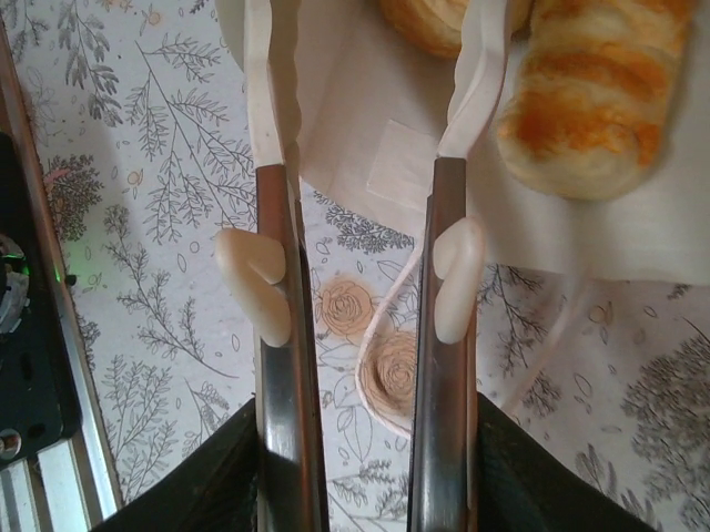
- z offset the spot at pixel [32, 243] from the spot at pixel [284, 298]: 17.5 cm
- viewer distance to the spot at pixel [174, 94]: 26.1 cm
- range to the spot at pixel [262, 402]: 8.0 cm
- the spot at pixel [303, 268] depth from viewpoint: 8.9 cm
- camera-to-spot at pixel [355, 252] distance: 22.1 cm
